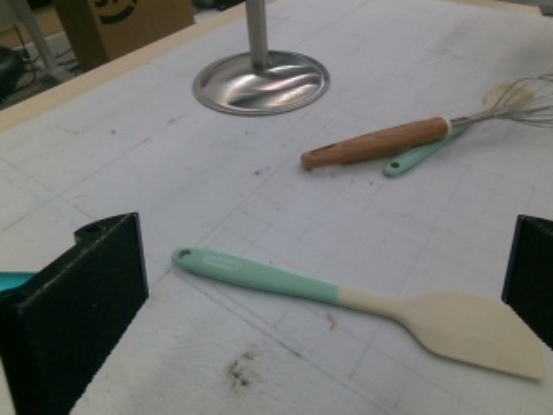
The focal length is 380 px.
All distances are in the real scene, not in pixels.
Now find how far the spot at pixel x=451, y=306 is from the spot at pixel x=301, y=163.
156 mm

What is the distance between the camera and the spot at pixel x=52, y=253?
252 mm

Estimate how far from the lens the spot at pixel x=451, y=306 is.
209 mm

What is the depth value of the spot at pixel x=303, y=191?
283 mm

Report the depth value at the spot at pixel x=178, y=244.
252 mm

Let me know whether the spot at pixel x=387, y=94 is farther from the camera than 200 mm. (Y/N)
Y

